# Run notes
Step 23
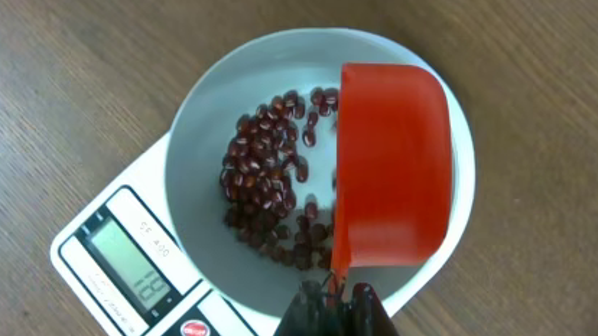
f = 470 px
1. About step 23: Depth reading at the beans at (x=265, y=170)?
22.8 cm.
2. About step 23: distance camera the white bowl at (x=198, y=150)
21.3 cm.
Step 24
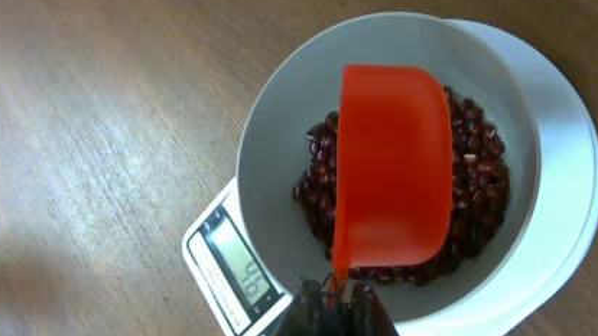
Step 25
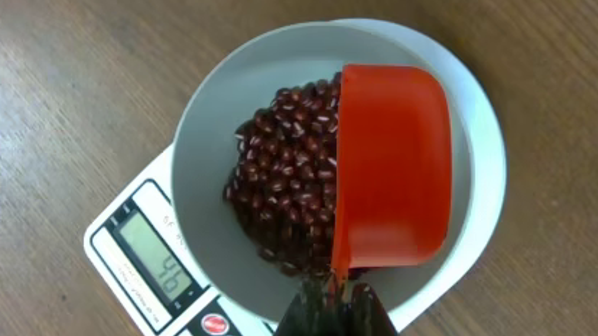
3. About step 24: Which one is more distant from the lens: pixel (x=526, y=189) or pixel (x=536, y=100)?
Pixel (x=536, y=100).
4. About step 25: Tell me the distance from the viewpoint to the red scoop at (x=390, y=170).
9.9 cm.
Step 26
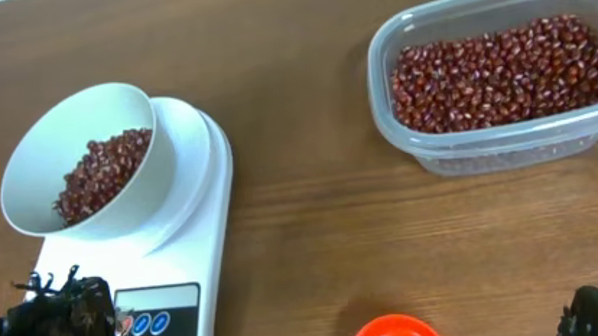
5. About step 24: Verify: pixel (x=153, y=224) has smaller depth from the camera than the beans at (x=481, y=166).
No.
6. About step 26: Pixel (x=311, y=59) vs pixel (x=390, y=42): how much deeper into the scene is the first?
11.4 cm.
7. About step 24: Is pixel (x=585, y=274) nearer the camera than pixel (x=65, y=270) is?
Yes.
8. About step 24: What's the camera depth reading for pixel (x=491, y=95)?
18.3 cm.
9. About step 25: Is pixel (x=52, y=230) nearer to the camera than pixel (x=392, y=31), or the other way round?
Pixel (x=392, y=31).
